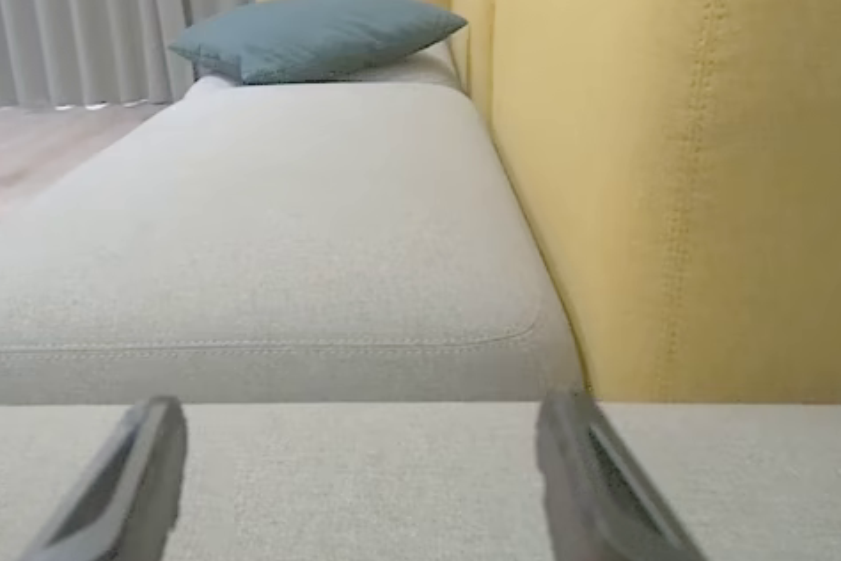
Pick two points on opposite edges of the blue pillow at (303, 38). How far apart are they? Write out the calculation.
Actual span ≈ 52.6 cm
Edges: (191, 60), (449, 11)
Span in pixels = √((449 - 191)² + (60 - 11)²) = 263 px
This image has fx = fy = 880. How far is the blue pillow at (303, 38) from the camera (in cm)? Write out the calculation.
Depth = focal length × actual span / span in pixels = 880 × 52.6 / 263 = 176.0 cm
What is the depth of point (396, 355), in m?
0.608
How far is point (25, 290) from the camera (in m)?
0.675
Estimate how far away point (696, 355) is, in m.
0.543
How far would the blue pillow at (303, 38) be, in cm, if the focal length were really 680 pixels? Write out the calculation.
Depth = focal length × actual span / span in pixels = 680 × 52.6 / 263 = 136.0 cm
